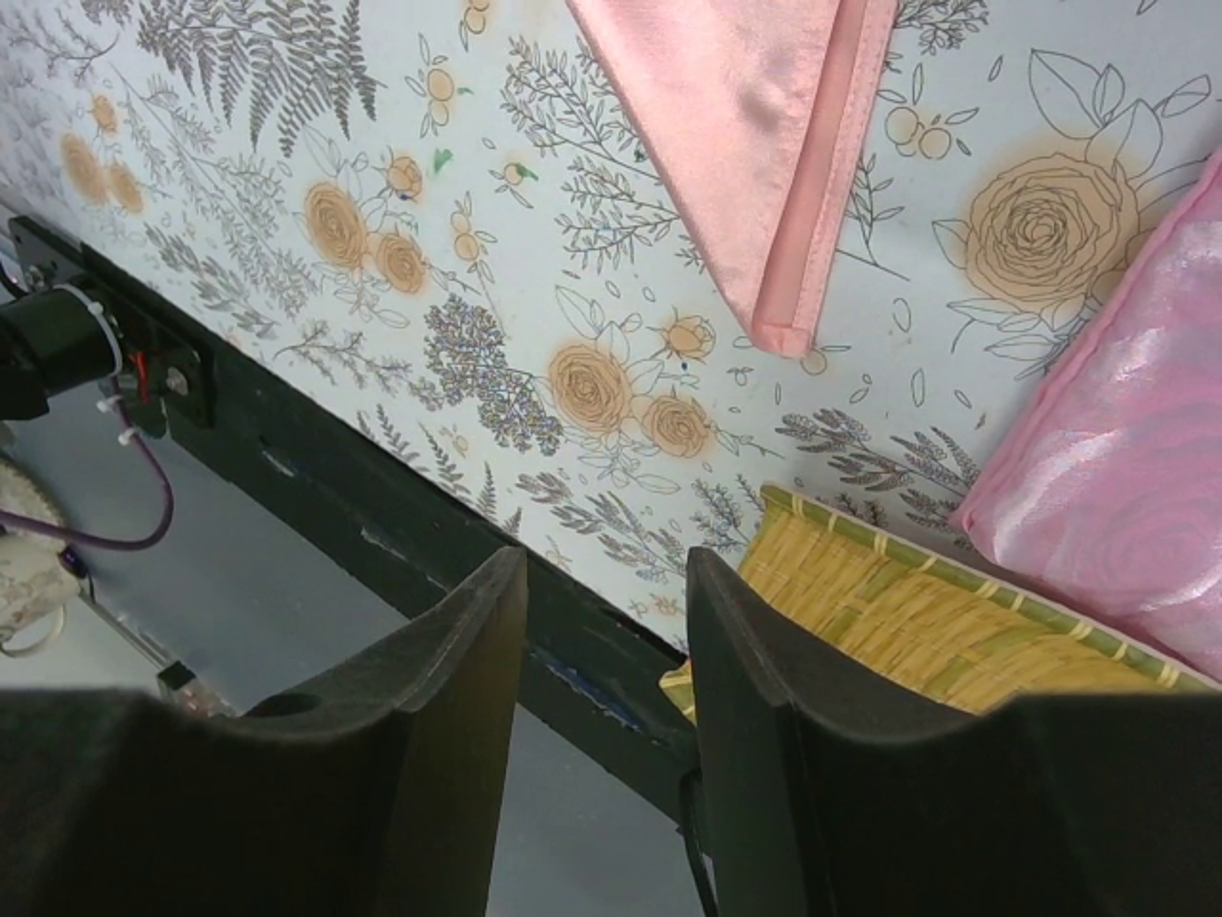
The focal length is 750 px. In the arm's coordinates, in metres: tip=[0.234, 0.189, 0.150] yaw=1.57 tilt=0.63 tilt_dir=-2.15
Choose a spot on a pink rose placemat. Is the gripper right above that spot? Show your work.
Pink rose placemat: at (1096, 501)
Going straight down, the gripper lands at: (827, 342)
Offset right in the image ≈ 0.086 m
Offset up in the image ≈ -0.019 m
Image right, in the arm's axes = (cos(yaw), sin(yaw)) = (cos(1.57), sin(1.57)) = (0.001, 1.000)
Image up, in the arm's axes = (-sin(yaw), cos(yaw)) = (-1.000, 0.001)
Move = offset right × image right + offset up × image up = 0.086 × (0.001, 1.000) + (-0.019) × (-1.000, 0.001) = (0.019, 0.086) m
Goal = tip + move = (0.234, 0.189) + (0.019, 0.086) = (0.253, 0.275) m
Distance to move = √(0.019² + 0.086²) = 0.088 m
Lined up (within 0.02 m)? 0.088 ≥ 0.02, so no
